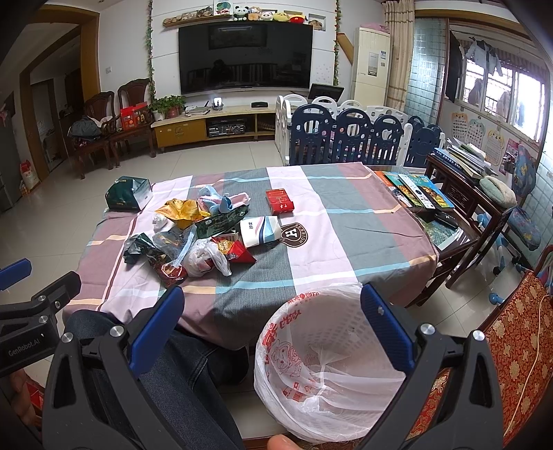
Prompt: Of the two, the spot at pixel (182, 379) and the spot at pixel (160, 147), which is closest to the camera?
Response: spot at pixel (182, 379)

Prompt: Of the two, the spot at pixel (356, 158) and the spot at pixel (309, 222), which is closest to the camera?
Response: spot at pixel (309, 222)

Prompt: Of the two, the spot at pixel (142, 64) and the spot at pixel (168, 348), which is closest to the camera?
Response: spot at pixel (168, 348)

Prompt: Camera distance of the spot at pixel (332, 365)? Answer in millimeters. Leave out the unit.
Response: 440

Prompt: how far between the spot at pixel (168, 348) and the spot at pixel (160, 147)
Answer in millimeters. Leave out the unit.
Response: 2548

